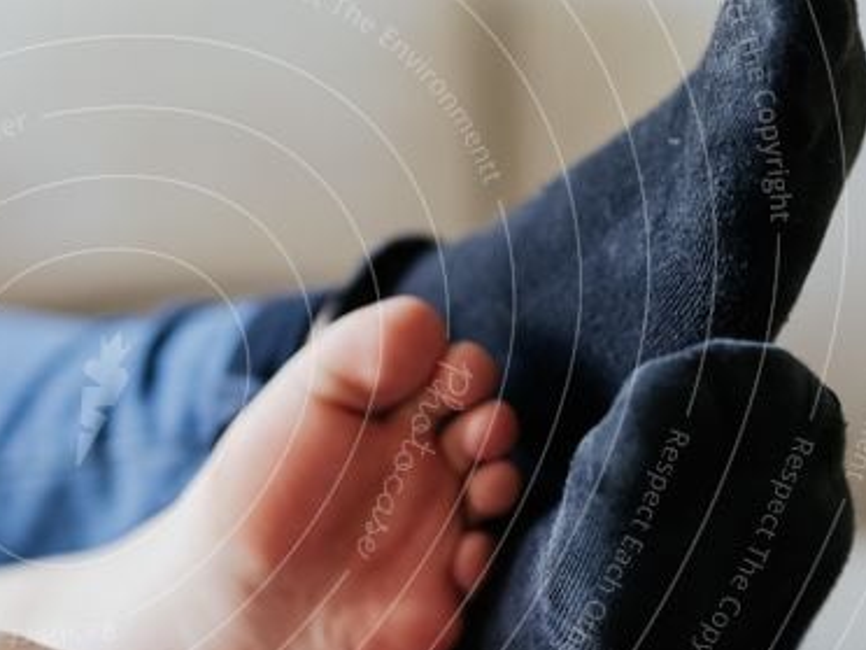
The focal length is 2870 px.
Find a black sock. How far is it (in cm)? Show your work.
Position in the image: (669, 208)
Edge pixels: (506, 394), (855, 3)
Apparent size = sqrt((855 - 506)^2 + (394 - 3)^2) = 524 px
Real size: about 15.3 cm
Depth = focal length * real size / apparent size = 2870 * 15.3 / 524 = 83.8 cm
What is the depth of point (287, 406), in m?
0.858
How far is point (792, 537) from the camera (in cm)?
79.6
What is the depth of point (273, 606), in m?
0.866
